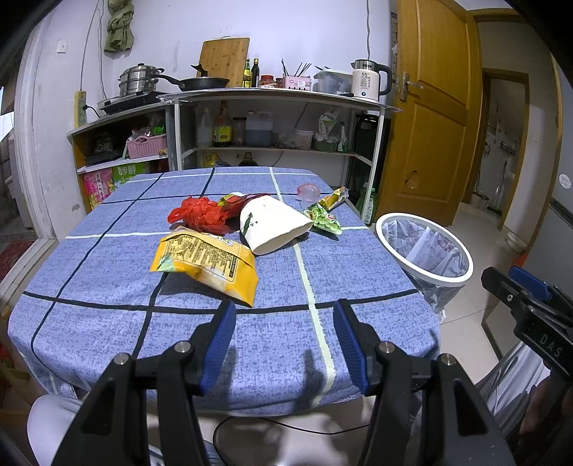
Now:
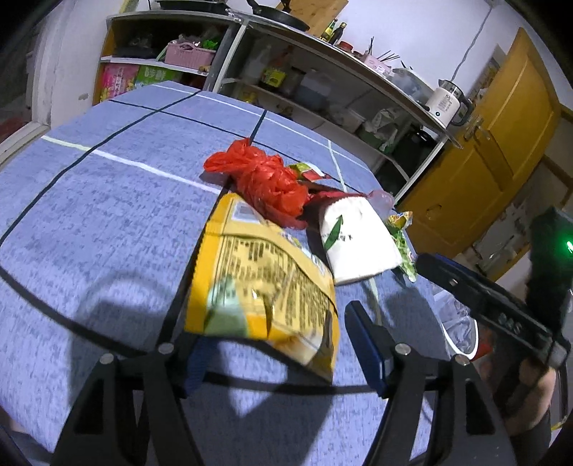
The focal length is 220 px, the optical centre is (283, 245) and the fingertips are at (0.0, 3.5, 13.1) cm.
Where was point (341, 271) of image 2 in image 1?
[254, 243]
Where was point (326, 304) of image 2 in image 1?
[231, 258]
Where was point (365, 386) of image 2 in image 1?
[286, 308]
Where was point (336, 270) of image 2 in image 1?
[251, 243]
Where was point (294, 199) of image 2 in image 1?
[210, 215]
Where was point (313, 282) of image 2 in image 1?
[218, 248]
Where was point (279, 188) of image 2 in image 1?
[203, 213]
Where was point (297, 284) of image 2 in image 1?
[203, 249]
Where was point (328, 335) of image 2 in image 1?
[231, 271]
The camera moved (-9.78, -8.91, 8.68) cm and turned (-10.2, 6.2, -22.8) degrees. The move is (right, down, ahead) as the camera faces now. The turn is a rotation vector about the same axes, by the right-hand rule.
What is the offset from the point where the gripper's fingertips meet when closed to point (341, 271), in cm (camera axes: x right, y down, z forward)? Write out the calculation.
In image 1: (254, 243)
Lens distortion: small
Corrected for the turn = (254, 243) rotated by (10.2, -6.2, 22.8) degrees = (240, 187)
Disparity in x = 240 - 341 = -101 px
Pixels from centre = 240 - 283 = -43 px
Depth = (focal length × move right - pixels from centre × move ahead) / disparity = (220 × (-9.78) - (-43) × 8.68) / (-101) = (-2151.6 - (-373.24)) / (-101) = -1778.36 / (-101) = 17.6 cm
Right of the camera ≈ 4.8 cm
Down from the camera ≈ 2.1 cm
From the fingertips = (right, down, depth) - fingertips = (4.8, 2.1, 17.6) - (0.0, 3.5, 13.1) = (4.8, -1.4, 4.5) cm
Between the fingers? no
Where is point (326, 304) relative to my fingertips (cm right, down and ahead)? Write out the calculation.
In image 1: (231, 258)
Lens distortion: small
Corrected for the turn = (231, 258) rotated by (10.2, -6.2, 22.8) degrees = (212, 192)
Disparity in x = 212 - 326 = -114 px
Pixels from centre = 212 - 283 = -71 px
Depth = (focal length × move right - pixels from centre × move ahead) / disparity = (220 × (-9.78) - (-71) × 8.68) / (-114) = (-2151.6 - (-616.28)) / (-114) = -1535.32 / (-114) = 13.5 cm
Right of the camera = (x - centre x) × depth / focal length = (326 - 283) × 13.5 / 220 = 2.6 cm
Down from the camera = (y - centre y) × depth / focal length = (304 - 245) × 13.5 / 220 = 3.6 cm
From the fingertips = (right, down, depth) - fingertips = (2.6, 3.6, 13.5) - (0.0, 3.5, 13.1) = (2.6, 0.1, 0.4) cm
Between the fingers? maybe
